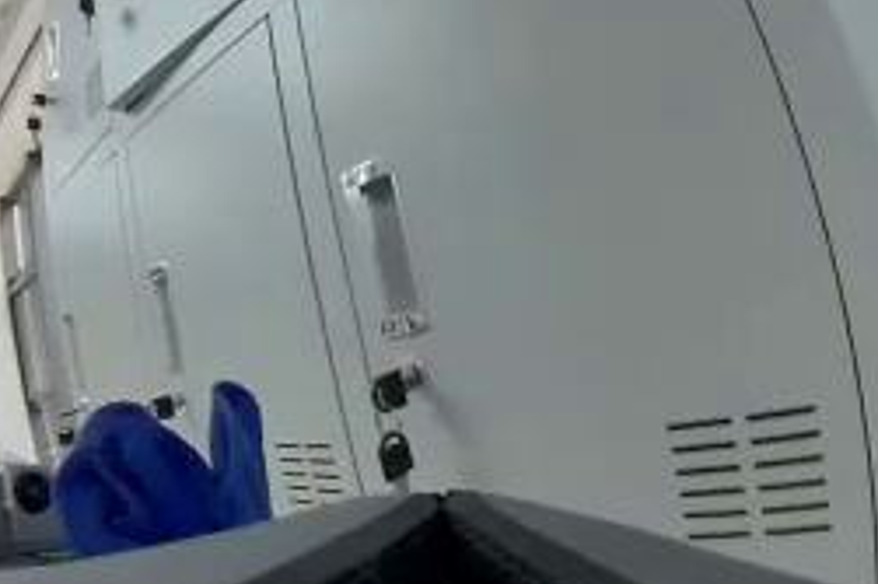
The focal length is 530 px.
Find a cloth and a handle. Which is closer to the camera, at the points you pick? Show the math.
Cloth: pixel (138, 484), depth ≈ 12.9 cm
Handle: pixel (372, 187), depth ≈ 32.1 cm
Depths: 12.9 < 32.1
Closer to the camera: cloth
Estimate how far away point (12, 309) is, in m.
3.353
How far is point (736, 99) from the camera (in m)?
0.204
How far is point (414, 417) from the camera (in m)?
0.310
